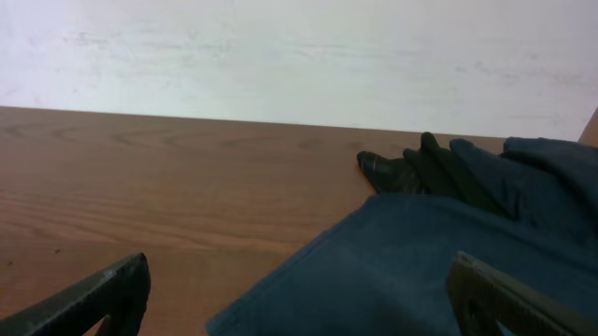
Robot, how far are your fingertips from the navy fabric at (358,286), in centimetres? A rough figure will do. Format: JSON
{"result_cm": 21}
